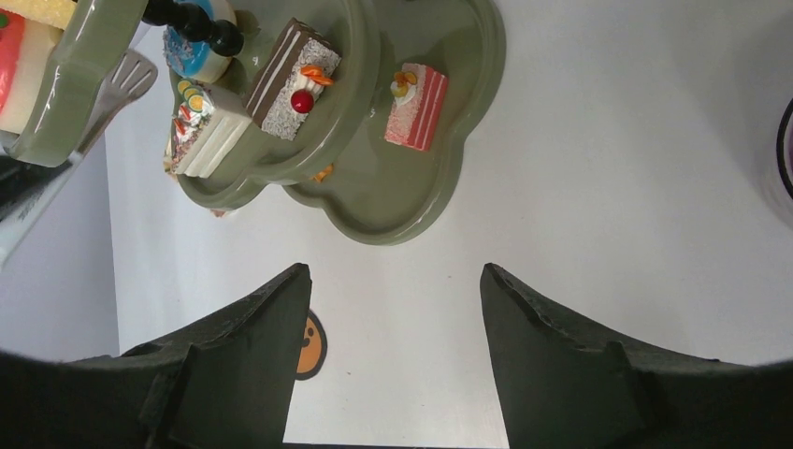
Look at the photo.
Estimate the physical length of the red toy cake slice near (420, 84) from the picture. No need to be exact.
=> approximately 0.06 metres
Now find how far the red toy cake slice near (420, 84) is from the cherry near (301, 97). No need to be exact.
=> approximately 0.12 metres
Would a 0.1 metres slot accommodate the red toy cake slice near (420, 84) widthwise? Answer yes or no.
=> yes
Order the red toy cake slice near (420, 84) and the cherry near (301, 97) by distance to the camera: which is closest?
=> the cherry
